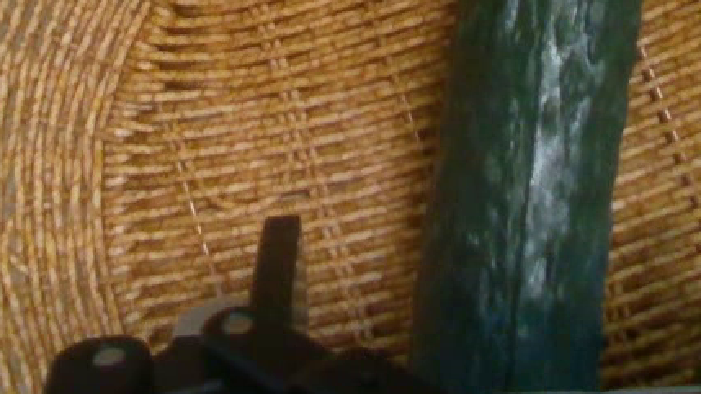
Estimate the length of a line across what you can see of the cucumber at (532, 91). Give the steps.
True size ≈ 3.9 cm
Edges: (450, 82), (626, 103)
Apparent size = √((626 - 450)² + (103 - 82)²) = 177 px
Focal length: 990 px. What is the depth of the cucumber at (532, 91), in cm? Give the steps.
Distance from the camera = focal length · true size / apparent size = 990 · 3.9 / 177 = 21.8 cm
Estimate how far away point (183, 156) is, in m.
0.257
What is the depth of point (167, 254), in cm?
25.5
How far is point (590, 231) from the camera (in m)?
0.207
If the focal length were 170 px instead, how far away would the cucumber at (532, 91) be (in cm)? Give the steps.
Distance from the camera = focal length · true size / apparent size = 170 · 3.9 / 177 = 3.7 cm
